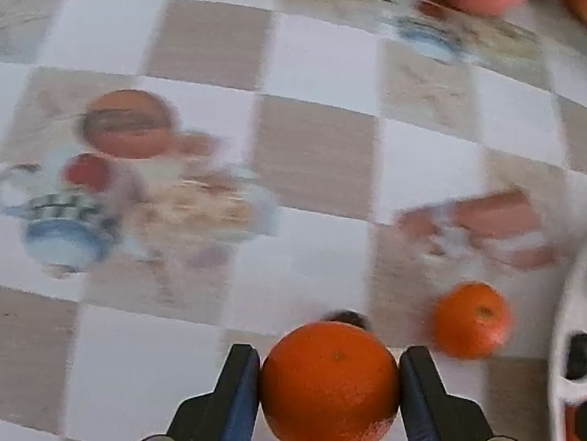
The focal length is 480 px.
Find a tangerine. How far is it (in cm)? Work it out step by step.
Pixel: (472, 321)
Opposite edges: (472, 282), (472, 358)
Span in pixels = 358 − 282 = 76 px
Physical span ≈ 3.5 cm
Depth = focal length × physical span / span in pixels = 480 × 3.5 / 76 = 22.1 cm
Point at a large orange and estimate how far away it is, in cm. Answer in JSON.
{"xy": [330, 388], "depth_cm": 10.9}
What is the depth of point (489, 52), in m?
0.299
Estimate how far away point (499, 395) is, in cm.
22.5
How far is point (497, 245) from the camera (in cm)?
25.2
